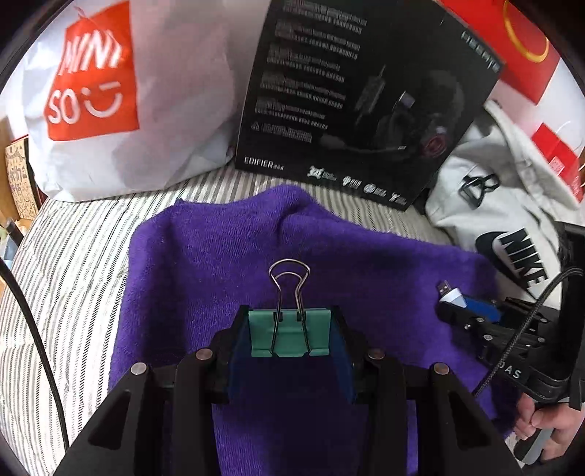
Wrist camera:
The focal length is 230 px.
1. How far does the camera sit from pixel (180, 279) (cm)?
Pixel (180, 279) sits 12.2 cm from the camera.
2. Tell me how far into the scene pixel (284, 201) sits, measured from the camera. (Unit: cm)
The camera is separated from pixel (284, 201) by 14.1 cm.
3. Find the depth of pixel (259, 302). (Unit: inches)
Measured from the camera, pixel (259, 302) is 5.5 in away.
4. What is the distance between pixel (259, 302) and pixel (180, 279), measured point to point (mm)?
From pixel (259, 302) to pixel (180, 279) it is 51 mm.
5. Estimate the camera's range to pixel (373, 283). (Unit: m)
Looking through the camera, pixel (373, 283) is about 0.169 m away.
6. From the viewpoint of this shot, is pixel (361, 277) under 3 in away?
No
